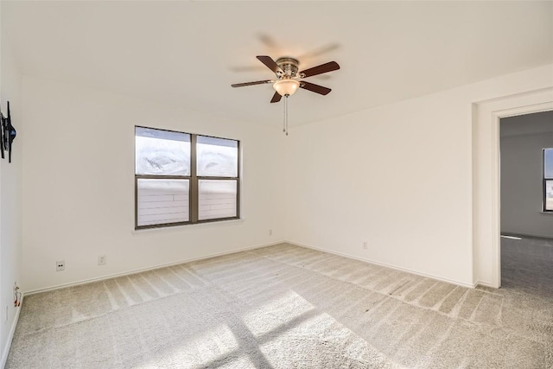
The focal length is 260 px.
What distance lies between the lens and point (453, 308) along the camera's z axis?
2.65 meters

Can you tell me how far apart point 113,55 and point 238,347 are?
290cm

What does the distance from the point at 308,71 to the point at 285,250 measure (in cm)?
351

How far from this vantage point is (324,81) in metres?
3.11

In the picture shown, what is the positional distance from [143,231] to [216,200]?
4.42ft

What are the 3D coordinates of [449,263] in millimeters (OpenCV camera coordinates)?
(2282, 1036, 3383)

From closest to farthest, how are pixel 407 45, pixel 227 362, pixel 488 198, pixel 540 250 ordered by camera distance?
pixel 227 362
pixel 407 45
pixel 488 198
pixel 540 250

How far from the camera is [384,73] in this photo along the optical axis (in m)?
2.90

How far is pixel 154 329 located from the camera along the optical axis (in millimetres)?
2297

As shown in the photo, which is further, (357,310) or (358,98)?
(358,98)

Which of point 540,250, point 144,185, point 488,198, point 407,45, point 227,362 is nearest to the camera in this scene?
point 227,362

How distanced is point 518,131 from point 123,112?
8294mm

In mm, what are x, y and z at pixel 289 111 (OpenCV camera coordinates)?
(214, -1239, 4383)

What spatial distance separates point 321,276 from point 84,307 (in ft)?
9.15

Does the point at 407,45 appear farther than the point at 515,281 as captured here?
No

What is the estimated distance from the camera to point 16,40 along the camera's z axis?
2232 mm

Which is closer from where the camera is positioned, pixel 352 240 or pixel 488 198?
pixel 488 198

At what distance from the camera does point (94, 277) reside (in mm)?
3375

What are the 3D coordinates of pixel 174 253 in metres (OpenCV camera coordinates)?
(-1.62, 1.10, 4.10)

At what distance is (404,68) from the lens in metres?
2.79

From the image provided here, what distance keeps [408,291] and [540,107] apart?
2.58 metres

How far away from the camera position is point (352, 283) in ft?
10.9

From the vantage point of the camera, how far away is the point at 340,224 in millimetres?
4688
